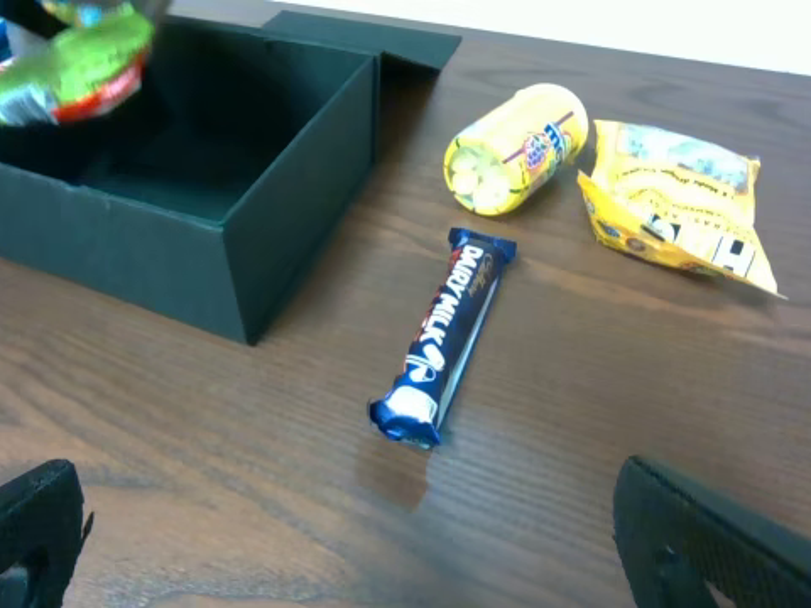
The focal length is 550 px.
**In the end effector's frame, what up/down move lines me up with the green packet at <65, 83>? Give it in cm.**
5.8 up

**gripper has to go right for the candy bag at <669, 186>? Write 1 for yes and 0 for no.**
1

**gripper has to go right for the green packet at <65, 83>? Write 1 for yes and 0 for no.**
0

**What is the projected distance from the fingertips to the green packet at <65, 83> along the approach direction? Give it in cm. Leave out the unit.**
20.3

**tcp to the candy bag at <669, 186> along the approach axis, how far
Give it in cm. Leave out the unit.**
23.3

